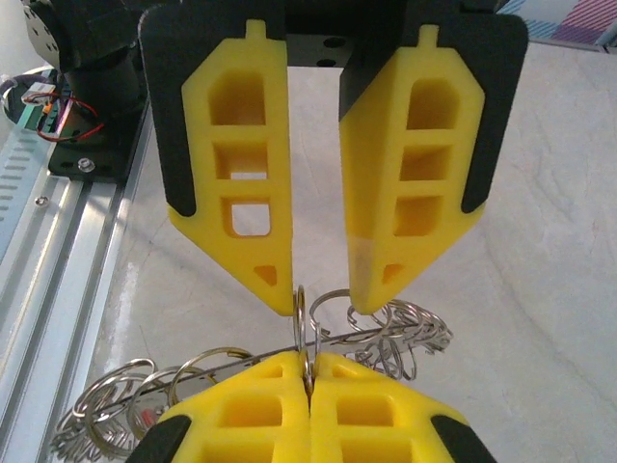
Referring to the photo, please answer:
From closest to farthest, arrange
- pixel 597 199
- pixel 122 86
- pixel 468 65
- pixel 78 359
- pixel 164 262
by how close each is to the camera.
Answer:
pixel 468 65 → pixel 78 359 → pixel 164 262 → pixel 122 86 → pixel 597 199

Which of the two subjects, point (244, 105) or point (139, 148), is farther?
point (139, 148)

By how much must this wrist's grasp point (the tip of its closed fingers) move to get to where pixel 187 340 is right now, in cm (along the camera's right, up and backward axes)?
(-9.4, -5.1, -20.7)

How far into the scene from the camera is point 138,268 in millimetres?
322

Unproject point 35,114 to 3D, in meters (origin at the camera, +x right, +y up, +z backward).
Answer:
(-0.274, 0.121, -0.382)

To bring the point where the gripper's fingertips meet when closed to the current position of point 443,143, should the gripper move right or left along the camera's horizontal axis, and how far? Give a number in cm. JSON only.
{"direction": "right", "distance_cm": 2.8}

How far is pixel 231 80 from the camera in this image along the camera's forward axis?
7.2 cm

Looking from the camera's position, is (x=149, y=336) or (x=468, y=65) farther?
(x=149, y=336)

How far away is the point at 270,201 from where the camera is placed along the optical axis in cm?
8.0

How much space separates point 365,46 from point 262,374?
3.20 inches

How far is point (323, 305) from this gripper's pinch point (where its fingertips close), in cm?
23.9

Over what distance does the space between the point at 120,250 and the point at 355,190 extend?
0.284 metres

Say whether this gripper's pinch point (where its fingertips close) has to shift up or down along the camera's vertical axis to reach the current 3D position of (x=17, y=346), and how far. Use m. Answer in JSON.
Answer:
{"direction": "down", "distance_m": 0.050}

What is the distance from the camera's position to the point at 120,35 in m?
0.308

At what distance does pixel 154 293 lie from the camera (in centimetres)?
31.3

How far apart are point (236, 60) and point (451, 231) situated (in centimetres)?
5.9

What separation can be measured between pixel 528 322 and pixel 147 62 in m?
0.388

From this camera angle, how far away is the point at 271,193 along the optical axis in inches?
3.11

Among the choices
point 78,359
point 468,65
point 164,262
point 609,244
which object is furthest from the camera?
point 609,244

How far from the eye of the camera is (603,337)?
0.355m

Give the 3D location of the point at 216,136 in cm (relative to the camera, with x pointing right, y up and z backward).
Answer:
(-1.7, 1.9, -7.4)

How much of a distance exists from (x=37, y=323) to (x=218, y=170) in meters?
0.294

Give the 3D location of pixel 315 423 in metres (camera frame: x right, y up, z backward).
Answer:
(0.002, -0.031, -0.061)

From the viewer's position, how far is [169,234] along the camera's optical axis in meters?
0.341

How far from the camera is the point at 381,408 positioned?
0.071 metres

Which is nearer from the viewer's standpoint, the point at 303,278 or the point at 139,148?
the point at 303,278

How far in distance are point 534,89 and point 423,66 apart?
0.570m
